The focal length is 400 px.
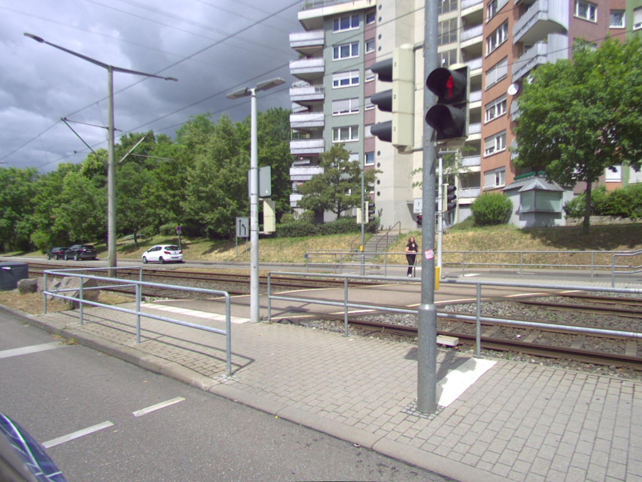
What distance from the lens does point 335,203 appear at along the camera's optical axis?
3566 cm

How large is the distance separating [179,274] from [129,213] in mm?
29133

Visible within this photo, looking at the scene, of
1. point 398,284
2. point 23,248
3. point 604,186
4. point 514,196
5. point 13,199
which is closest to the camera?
point 398,284

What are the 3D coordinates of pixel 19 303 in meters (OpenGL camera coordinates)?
(-7.27, -1.46, -10.02)

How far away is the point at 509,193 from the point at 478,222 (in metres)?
3.12

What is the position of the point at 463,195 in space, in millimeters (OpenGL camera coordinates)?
(12978, 4016, -35793)

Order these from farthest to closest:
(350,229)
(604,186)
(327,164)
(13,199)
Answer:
1. (13,199)
2. (327,164)
3. (350,229)
4. (604,186)

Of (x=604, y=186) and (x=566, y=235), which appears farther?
(x=604, y=186)

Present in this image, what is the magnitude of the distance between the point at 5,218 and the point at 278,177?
53951 mm

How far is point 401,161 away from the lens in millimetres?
37937

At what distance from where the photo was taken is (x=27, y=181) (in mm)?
74263

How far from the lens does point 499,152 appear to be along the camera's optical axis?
102 ft

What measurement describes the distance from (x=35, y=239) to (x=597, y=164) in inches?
2845

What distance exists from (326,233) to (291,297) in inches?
950

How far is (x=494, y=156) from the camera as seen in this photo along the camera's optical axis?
1259 inches

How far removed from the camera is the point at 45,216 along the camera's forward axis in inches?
2388

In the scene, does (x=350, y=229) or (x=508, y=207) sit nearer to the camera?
(x=508, y=207)

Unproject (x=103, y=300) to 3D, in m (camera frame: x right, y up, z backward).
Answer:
(-5.36, -1.42, -10.15)

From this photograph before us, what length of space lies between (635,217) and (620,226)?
514cm

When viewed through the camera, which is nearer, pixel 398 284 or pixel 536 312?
pixel 536 312

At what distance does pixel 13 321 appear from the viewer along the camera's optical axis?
8.48 meters

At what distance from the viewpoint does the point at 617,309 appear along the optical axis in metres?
7.62

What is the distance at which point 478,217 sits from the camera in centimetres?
2936
